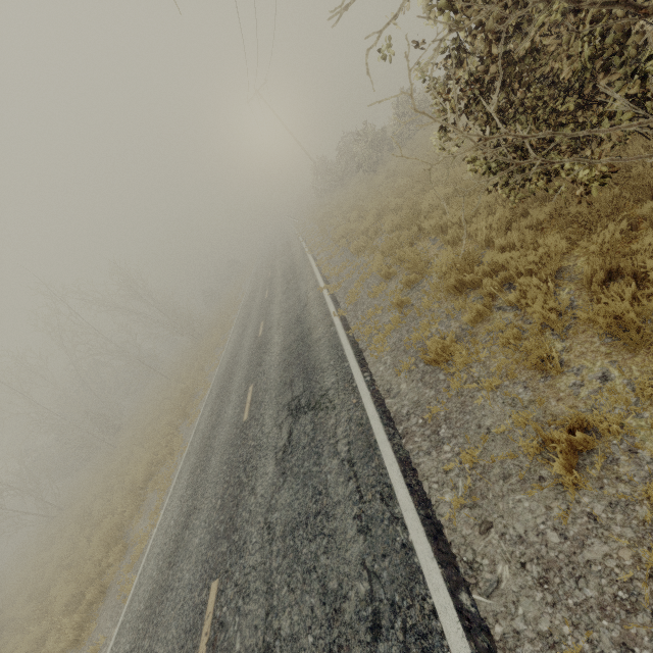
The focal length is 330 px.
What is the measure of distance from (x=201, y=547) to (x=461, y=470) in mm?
5410

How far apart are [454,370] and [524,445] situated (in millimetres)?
1561

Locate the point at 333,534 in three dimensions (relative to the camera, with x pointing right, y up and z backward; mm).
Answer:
(88, -2760, -4340)

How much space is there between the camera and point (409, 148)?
17953 millimetres

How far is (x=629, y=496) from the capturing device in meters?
2.62

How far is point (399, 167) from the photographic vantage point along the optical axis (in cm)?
1688

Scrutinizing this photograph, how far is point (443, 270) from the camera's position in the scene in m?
6.27

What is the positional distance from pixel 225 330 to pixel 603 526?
23.8m

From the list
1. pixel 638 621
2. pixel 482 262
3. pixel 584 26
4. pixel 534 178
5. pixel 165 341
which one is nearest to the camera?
pixel 638 621

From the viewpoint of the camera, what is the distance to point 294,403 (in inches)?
302

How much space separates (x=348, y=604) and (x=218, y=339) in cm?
2105

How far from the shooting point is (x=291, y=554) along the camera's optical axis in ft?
15.1

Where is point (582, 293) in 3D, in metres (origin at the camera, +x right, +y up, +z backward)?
(3.40, 0.44, -4.34)

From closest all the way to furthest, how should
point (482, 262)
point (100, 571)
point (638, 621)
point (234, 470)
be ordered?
point (638, 621) → point (482, 262) → point (234, 470) → point (100, 571)

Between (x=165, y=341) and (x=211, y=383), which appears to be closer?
(x=211, y=383)

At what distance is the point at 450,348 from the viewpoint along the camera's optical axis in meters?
5.17

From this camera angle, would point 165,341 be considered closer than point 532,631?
No

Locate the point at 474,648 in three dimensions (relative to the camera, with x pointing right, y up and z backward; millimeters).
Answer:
(1205, -2613, -2650)

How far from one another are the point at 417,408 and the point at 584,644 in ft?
9.58

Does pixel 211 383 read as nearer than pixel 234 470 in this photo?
No

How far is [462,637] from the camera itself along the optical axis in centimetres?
274

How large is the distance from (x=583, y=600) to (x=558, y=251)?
4.06 metres
